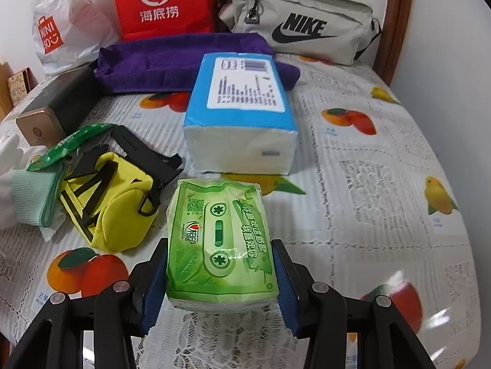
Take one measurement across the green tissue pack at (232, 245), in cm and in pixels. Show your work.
Actual size ≈ 5.0 cm
Edge pixels: (169, 244), (270, 246)
Apparent size = √((270 - 169)² + (246 - 244)²) = 101 px
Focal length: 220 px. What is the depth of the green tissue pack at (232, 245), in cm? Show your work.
Depth = focal length · actual size / apparent size = 220 · 5.0 / 101 = 10.9 cm
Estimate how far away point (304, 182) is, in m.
0.195
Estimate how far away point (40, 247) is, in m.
0.156
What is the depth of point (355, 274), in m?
0.139
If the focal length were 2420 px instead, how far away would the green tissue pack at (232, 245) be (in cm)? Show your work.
Depth = focal length · actual size / apparent size = 2420 · 5.0 / 101 = 119.8 cm
